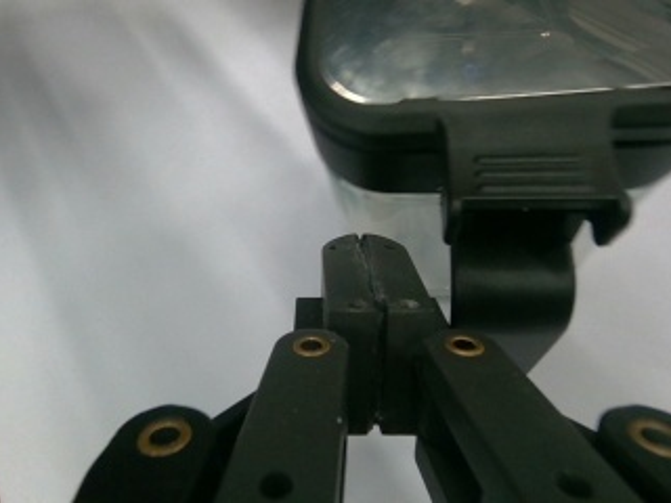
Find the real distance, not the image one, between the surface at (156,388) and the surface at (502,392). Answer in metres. Looks like 0.126 m.
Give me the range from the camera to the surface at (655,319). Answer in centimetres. Maybe 13.5 cm.
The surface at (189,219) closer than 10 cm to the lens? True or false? False.
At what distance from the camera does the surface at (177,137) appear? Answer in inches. Roughly 7.6 in.
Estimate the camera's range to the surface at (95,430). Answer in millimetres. That's 149 mm.
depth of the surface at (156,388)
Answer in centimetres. I'd estimate 15.1 cm.
